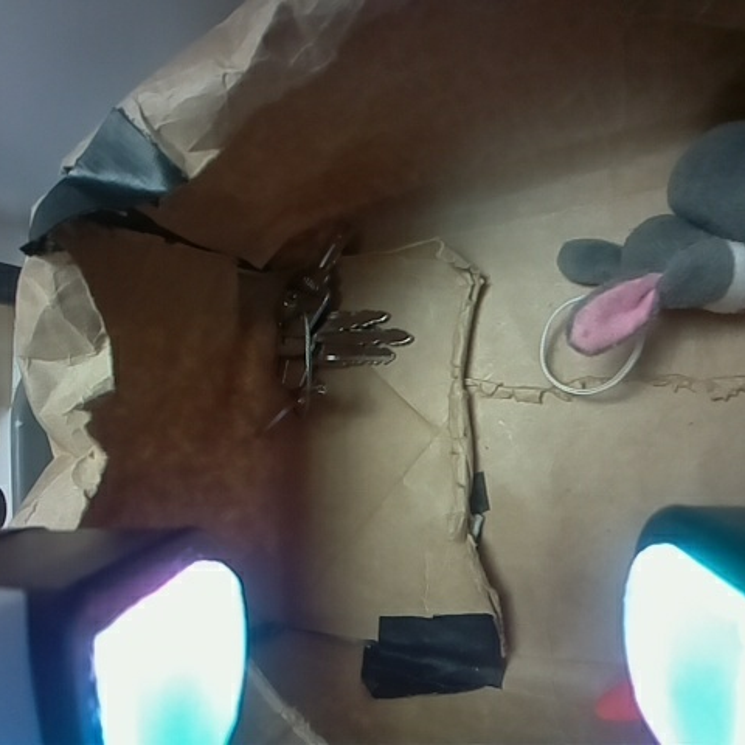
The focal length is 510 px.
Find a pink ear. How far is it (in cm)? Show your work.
Position in the image: (618, 311)
Edges: (569, 336), (656, 292)
Span in pixels = sqrt((656 - 569)^2 + (336 - 292)^2) = 97 px
True span: about 2.6 cm
Depth = focal length * true span / span in pixels = 510 * 2.6 / 97 = 13.7 cm
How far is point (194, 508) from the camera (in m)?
0.18
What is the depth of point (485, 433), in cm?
18.2
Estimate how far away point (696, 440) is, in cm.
15.5
